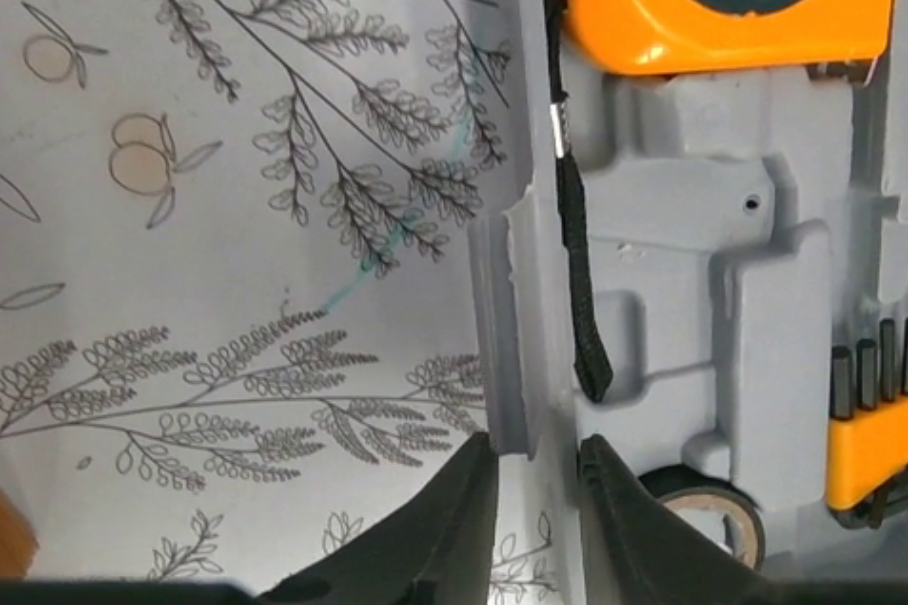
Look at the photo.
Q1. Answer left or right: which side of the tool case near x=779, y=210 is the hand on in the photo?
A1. Left

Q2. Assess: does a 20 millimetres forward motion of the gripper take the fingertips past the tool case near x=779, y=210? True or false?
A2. False

